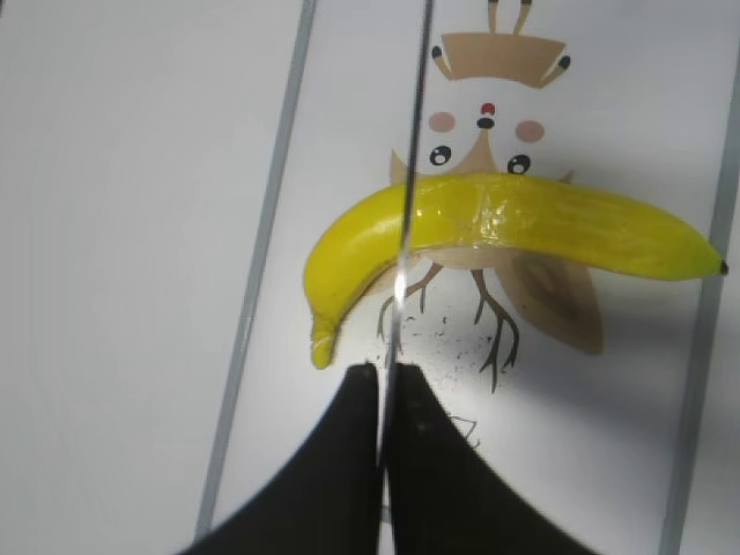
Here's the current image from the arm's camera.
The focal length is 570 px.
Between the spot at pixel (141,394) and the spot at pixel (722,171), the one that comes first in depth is the spot at pixel (722,171).
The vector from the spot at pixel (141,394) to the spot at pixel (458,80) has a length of 24cm.
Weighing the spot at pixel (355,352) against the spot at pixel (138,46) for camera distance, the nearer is the spot at pixel (355,352).
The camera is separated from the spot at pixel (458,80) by 28cm.
